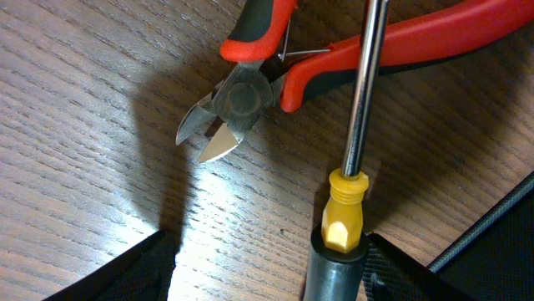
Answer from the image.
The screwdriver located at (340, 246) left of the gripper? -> No.
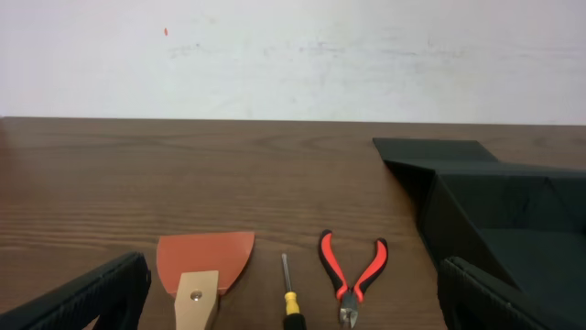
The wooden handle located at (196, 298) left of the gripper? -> Yes.
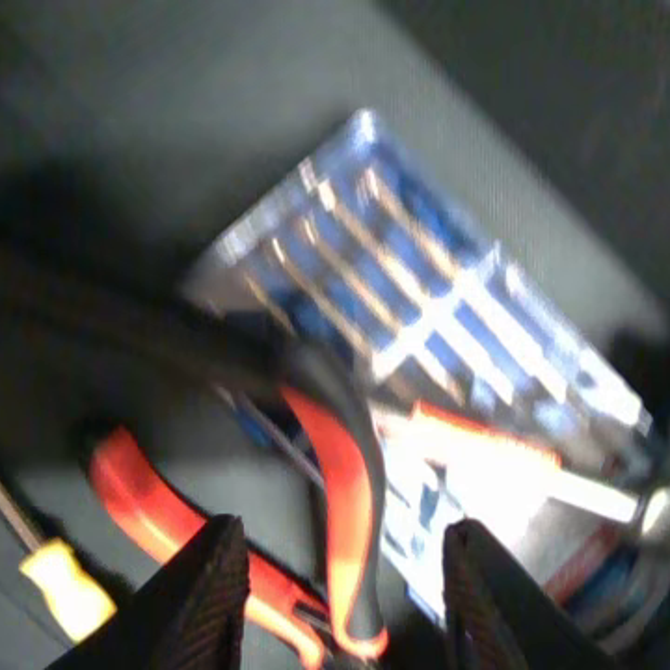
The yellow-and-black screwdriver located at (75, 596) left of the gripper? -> Yes.
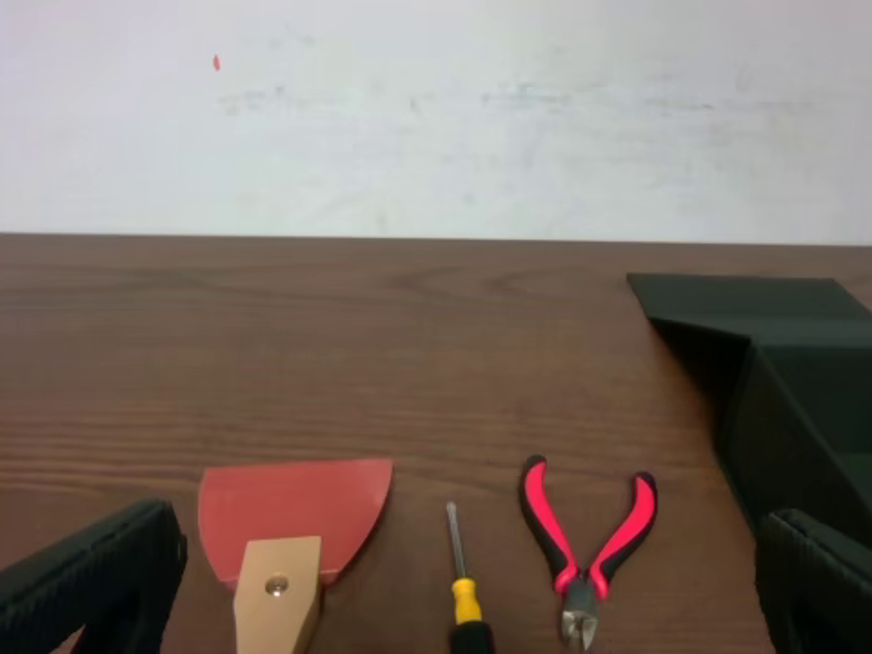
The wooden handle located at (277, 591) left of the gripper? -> Yes.
